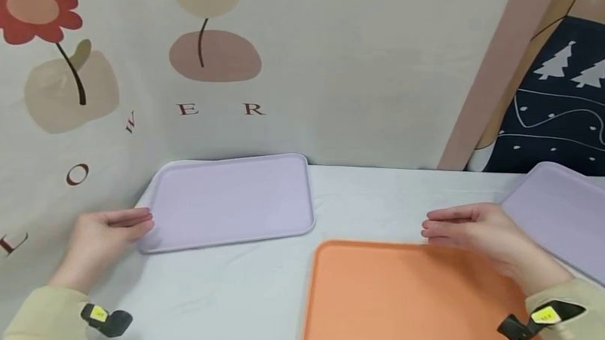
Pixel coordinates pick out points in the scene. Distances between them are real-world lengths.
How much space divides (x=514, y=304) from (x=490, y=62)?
38.8cm

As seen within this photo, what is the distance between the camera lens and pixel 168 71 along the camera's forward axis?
0.600 meters

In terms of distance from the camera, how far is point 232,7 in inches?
19.83

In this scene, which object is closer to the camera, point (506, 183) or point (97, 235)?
point (97, 235)

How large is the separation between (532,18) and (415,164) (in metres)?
0.349

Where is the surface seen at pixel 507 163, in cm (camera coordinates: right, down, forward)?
(41.7, -1.4, 69.6)

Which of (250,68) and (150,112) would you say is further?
(150,112)

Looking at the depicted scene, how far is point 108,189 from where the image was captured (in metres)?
0.600

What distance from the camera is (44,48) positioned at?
45.0cm

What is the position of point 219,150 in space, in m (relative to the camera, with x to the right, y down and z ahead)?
(-0.173, -0.046, 0.758)

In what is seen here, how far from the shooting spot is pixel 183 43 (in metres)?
0.555

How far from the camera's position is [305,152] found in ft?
2.394

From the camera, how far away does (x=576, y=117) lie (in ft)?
1.930

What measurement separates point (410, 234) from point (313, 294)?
19.3 centimetres

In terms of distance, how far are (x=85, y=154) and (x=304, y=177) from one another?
1.202ft

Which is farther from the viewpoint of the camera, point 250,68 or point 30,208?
point 250,68

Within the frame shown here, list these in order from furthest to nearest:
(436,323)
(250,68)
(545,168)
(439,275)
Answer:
(545,168) → (250,68) → (439,275) → (436,323)

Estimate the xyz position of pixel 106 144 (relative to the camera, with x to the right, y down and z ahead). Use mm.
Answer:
(-307, -46, 579)

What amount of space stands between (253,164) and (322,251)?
0.877ft

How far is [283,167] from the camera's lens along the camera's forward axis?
731 millimetres

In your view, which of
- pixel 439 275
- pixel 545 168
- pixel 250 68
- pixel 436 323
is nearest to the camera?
pixel 436 323

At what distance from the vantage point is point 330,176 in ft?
2.350

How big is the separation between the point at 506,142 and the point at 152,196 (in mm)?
687
